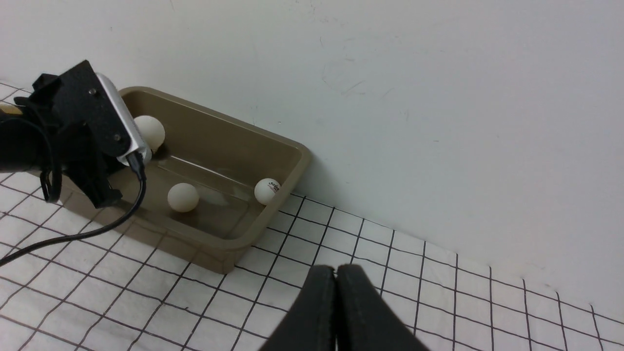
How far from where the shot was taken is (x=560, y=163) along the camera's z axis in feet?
1.70

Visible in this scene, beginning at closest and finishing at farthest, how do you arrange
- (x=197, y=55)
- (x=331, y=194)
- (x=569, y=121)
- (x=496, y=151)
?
(x=569, y=121) → (x=496, y=151) → (x=197, y=55) → (x=331, y=194)

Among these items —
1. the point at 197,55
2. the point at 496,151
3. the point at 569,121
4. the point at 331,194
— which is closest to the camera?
the point at 569,121

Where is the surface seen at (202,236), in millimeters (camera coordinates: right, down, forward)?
(-128, 57, 477)

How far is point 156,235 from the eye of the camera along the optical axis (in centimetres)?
53.4

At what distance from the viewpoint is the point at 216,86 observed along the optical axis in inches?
24.50

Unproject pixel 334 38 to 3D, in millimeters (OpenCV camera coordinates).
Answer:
(15, -170, 519)

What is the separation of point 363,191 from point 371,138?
0.305 feet

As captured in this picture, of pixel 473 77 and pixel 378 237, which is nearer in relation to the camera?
pixel 473 77

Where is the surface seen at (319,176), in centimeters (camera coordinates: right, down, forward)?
(-0.3, -1.1, 65.8)

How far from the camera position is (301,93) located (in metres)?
0.58

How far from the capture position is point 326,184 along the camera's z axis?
0.66 meters

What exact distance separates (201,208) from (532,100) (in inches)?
17.47

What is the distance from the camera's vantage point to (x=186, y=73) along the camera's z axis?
0.63m

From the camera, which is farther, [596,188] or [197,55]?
[197,55]

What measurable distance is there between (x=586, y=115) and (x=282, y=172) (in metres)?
0.39

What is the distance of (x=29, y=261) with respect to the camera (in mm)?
517

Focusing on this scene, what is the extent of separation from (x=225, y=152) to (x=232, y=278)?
0.671 ft

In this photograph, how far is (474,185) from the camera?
577 millimetres

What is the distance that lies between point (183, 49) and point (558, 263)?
588mm

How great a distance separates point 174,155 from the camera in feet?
2.30

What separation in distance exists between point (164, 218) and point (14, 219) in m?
0.22
